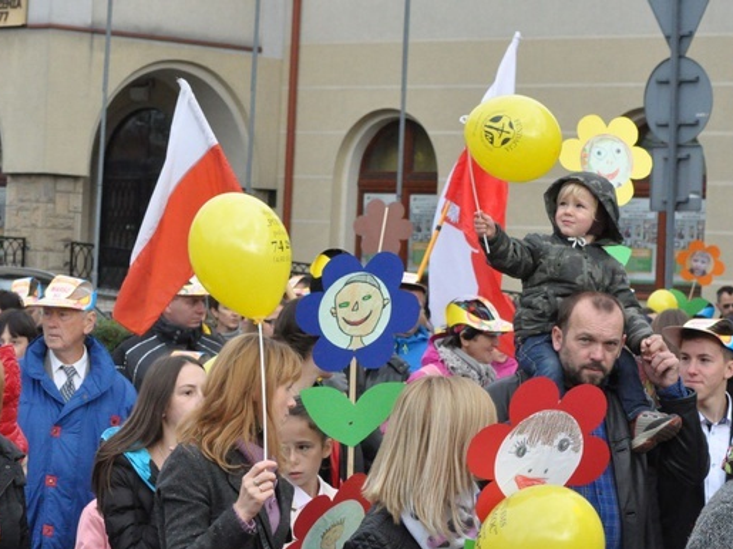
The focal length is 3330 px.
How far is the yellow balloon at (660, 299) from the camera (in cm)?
2450.0
